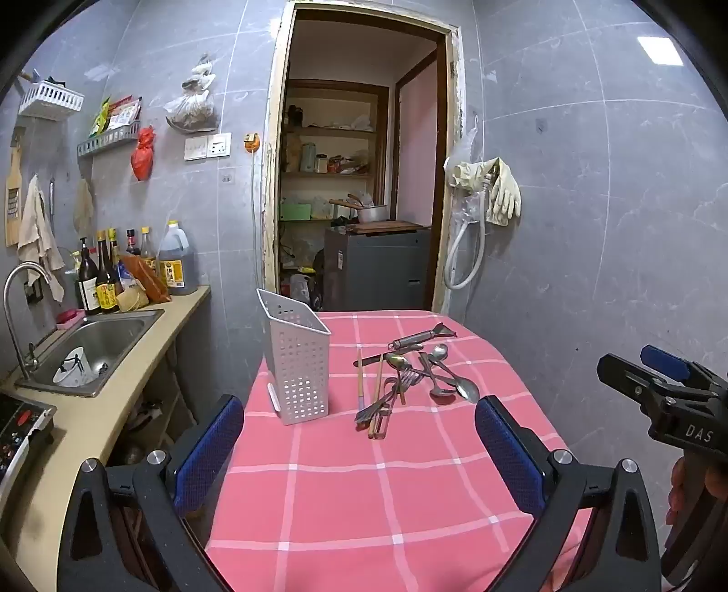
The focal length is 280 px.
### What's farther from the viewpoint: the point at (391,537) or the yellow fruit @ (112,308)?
not in the image

### Between the pink checked cloth @ (345,491) and the point at (441,552), which is further from where the shot was taken?
the pink checked cloth @ (345,491)

### Between the point at (500,536) and the white holder @ (300,359), how far is it?
0.310 metres

